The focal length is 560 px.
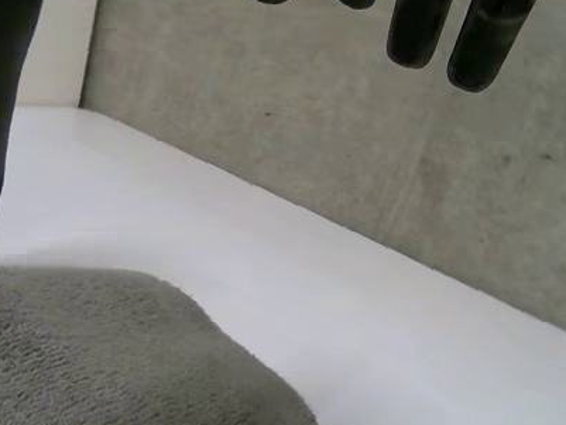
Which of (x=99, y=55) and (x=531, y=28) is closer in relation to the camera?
(x=531, y=28)

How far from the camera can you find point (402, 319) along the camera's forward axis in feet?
1.711

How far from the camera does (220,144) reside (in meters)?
0.794

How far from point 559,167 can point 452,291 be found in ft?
0.557

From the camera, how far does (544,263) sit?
61.0 cm

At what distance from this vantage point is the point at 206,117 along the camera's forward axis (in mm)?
801

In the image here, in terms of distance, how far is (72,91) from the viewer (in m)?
0.923

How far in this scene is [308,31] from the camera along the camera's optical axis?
2.340ft

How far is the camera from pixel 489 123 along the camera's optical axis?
2.039ft

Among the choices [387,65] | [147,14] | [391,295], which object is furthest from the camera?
[147,14]

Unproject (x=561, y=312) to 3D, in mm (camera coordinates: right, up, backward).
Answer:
(294, -106, -607)

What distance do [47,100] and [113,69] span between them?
12.5 centimetres

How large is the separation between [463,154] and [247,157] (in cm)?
28.6

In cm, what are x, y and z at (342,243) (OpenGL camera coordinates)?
(6.6, -3.5, -63.8)

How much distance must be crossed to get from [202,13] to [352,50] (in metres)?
0.240

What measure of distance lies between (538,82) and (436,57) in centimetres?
11.0

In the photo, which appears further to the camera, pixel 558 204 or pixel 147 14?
pixel 147 14

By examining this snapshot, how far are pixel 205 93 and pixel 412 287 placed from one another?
0.409 metres

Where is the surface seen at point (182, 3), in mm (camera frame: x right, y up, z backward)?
(-148, 307, -804)

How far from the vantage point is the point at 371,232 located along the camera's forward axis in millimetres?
699

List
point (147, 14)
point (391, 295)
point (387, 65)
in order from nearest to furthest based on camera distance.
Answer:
point (391, 295) → point (387, 65) → point (147, 14)

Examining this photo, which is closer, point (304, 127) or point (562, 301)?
point (562, 301)

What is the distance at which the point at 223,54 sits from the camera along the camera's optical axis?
0.778 meters
